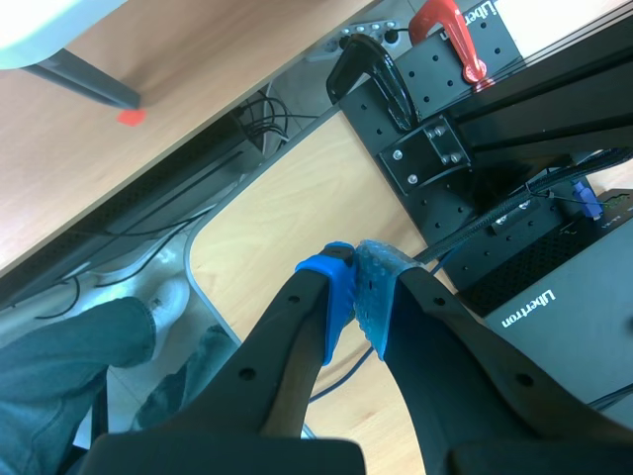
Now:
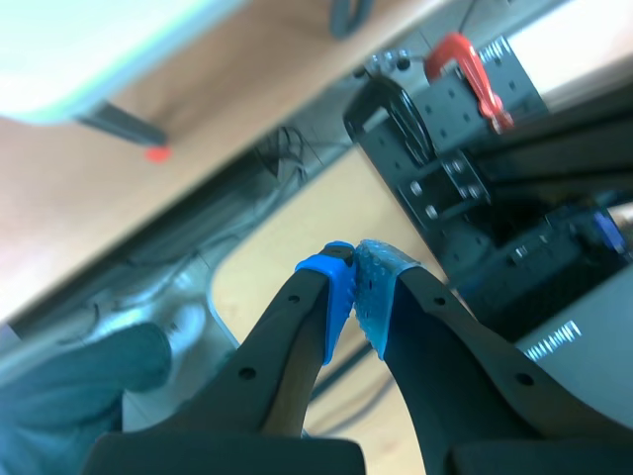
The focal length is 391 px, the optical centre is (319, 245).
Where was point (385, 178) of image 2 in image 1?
[367, 145]
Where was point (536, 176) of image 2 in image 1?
[516, 138]
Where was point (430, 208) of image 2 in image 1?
[412, 177]
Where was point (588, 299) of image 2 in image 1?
[565, 266]
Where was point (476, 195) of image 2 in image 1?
[457, 161]
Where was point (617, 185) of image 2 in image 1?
[595, 143]
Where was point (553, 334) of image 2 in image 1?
[531, 303]
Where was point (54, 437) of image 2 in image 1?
[36, 411]
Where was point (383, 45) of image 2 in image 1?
[366, 5]
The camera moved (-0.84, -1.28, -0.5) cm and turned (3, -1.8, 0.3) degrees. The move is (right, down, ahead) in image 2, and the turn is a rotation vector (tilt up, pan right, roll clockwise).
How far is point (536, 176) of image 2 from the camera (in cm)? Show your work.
In image 1: (516, 138)
Lens distortion: small
Corrected for the turn = (516, 138) rotated by (-3, 1.8, -0.3) degrees = (528, 157)
Shift in y = 157 - 176 = -19 px
Pixels from centre = 157 - 245 = -88 px
Depth = (focal length * move down - pixels from centre * move ahead) / shift = (391 * (-1.28) - (-88) * (-0.5)) / (-19) = (-500.48 - 44) / (-19) = -544.48 / (-19) = 28.7 cm
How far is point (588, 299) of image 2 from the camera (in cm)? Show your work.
In image 1: (565, 266)
Lens distortion: small
Corrected for the turn = (565, 266) rotated by (-3, 1.8, -0.3) degrees = (584, 286)
Shift in y = 286 - 299 = -13 px
Pixels from centre = 286 - 245 = 41 px
Depth = (focal length * move down - pixels from centre * move ahead) / shift = (391 * (-1.28) - 41 * (-0.5)) / (-13) = (-500.48 - (-20.5)) / (-13) = -479.98 / (-13) = 36.9 cm
